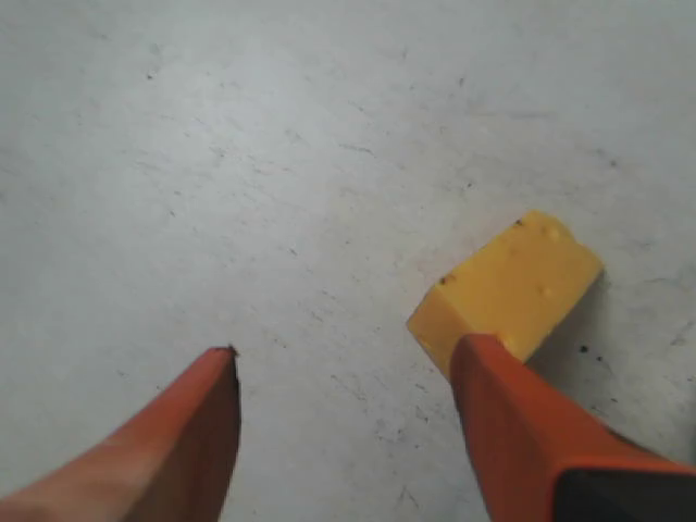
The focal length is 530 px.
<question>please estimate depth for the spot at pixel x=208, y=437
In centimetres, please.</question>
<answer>approx. 8 centimetres</answer>
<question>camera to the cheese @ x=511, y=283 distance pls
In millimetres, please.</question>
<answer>approx. 170 millimetres</answer>
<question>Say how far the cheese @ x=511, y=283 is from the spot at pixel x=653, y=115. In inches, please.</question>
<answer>approx. 4 inches</answer>
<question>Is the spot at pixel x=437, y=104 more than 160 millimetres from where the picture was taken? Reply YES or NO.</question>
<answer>YES</answer>
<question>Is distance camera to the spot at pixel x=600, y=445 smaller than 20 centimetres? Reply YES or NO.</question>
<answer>YES</answer>
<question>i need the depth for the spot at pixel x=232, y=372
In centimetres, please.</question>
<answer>approx. 11 centimetres</answer>
